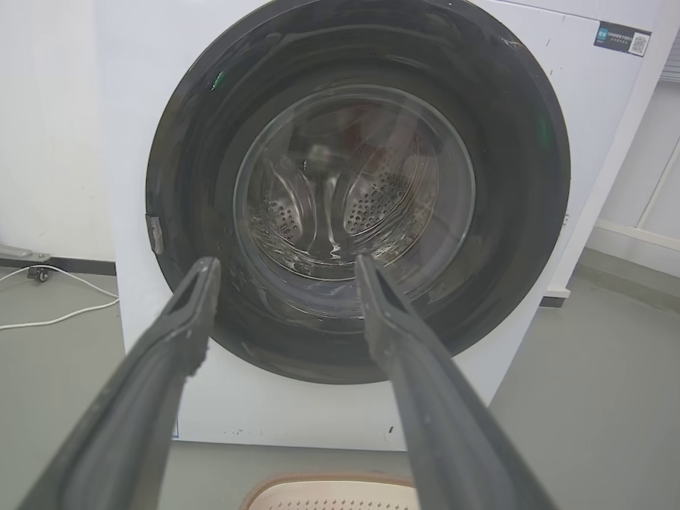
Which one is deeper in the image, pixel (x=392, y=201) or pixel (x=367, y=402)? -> pixel (x=367, y=402)
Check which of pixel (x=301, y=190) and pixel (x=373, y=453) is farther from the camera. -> pixel (x=373, y=453)
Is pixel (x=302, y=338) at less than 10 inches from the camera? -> no
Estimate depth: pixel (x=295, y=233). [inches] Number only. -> 19.5
